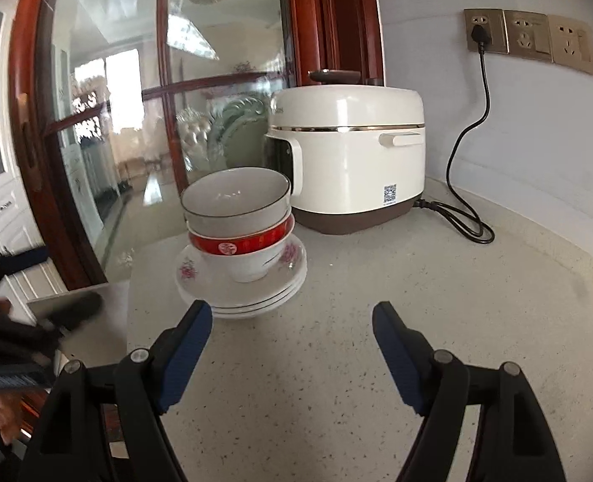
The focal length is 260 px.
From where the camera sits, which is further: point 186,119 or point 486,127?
point 186,119

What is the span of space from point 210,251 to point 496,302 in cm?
31.7

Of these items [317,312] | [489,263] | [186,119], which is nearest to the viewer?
[317,312]

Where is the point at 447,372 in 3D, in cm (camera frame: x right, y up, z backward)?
(4.6, -4.0, -6.2)

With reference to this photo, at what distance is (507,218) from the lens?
0.347m

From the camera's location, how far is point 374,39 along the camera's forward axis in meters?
0.441

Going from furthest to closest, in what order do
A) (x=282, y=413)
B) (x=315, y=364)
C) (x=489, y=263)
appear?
(x=489, y=263) → (x=315, y=364) → (x=282, y=413)

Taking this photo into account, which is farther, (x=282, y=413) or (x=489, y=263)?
(x=489, y=263)

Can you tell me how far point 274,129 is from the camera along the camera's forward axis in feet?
1.174

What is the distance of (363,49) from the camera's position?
0.455 m

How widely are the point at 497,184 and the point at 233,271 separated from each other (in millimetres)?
450

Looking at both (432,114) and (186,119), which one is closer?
(432,114)

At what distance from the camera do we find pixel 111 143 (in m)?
0.425

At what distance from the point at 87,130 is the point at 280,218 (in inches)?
19.93

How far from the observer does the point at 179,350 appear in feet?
0.254

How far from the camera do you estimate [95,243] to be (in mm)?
505

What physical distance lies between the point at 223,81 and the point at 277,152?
0.278 meters

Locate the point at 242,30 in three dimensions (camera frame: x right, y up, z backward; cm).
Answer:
(-12.0, 47.4, -43.6)

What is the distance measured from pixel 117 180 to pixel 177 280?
38.9 cm

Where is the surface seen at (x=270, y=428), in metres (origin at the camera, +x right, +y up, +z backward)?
(-0.019, -0.140, -0.157)

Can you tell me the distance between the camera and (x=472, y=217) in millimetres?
400

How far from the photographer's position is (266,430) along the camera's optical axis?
155 millimetres

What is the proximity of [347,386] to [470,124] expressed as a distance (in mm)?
464
